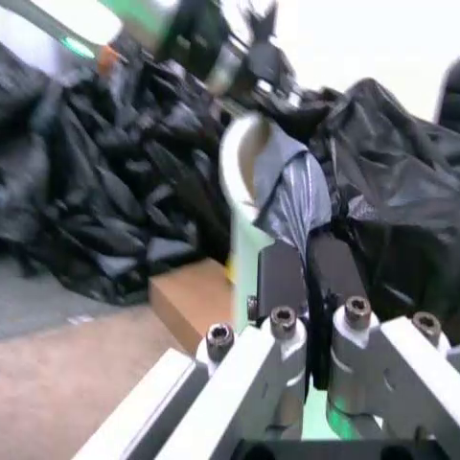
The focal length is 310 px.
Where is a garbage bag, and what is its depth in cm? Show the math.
Pixel: (134, 210)
Edges: (50, 171), (218, 183)
Size in the image = sqrt((218 - 50)^2 + (183 - 171)^2) = 168 px
Physical size ≈ 41.4 cm
Distance from the camera = focal length * physical size / size in the image = 310 * 41.4 / 168 = 76.4 cm
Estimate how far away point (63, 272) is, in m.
0.732
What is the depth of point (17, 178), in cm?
71.0
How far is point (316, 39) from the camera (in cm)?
64.4
